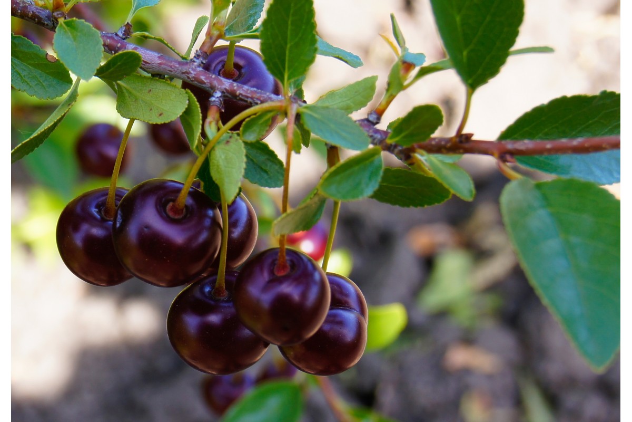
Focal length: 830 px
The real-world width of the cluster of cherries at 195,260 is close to 5.2 centimeters.
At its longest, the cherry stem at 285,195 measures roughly 3.1 centimeters.
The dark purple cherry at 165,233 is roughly 2.0 centimeters across.
